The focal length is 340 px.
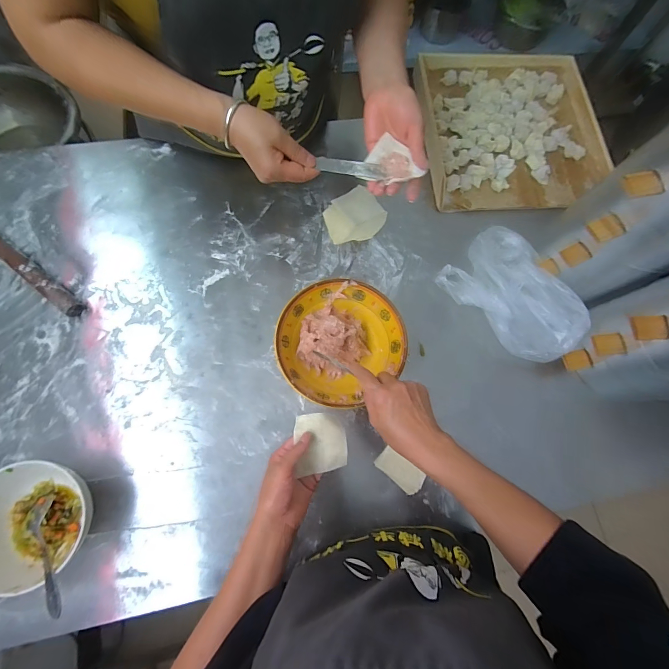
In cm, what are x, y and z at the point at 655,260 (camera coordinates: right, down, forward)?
(48.2, -11.2, 50.6)

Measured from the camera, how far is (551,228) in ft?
2.031

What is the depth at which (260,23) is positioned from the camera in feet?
1.332

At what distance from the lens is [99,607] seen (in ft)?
1.530

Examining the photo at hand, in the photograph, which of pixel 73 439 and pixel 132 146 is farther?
pixel 132 146

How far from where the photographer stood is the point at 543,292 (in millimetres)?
563

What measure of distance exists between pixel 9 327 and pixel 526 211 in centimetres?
94.3

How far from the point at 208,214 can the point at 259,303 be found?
20.7 cm

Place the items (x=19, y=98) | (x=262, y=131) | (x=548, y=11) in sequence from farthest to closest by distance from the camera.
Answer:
(x=548, y=11) > (x=19, y=98) > (x=262, y=131)

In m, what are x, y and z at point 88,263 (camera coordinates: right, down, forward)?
(-0.439, -0.126, 0.601)

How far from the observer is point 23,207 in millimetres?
631

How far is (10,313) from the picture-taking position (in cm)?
57.4

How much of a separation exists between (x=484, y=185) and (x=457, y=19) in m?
1.088

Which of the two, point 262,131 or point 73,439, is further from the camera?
point 73,439

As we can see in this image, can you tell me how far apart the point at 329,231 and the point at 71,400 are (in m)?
0.521

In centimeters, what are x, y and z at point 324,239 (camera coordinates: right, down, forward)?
(-1.9, -17.9, 63.9)

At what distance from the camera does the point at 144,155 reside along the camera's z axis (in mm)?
663

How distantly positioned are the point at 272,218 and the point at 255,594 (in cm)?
57.3

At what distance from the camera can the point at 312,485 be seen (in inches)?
17.57

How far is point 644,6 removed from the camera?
111.8 centimetres

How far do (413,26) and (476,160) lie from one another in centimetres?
112.1

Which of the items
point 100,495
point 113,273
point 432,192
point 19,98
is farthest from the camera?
point 19,98

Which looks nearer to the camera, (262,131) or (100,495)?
(262,131)
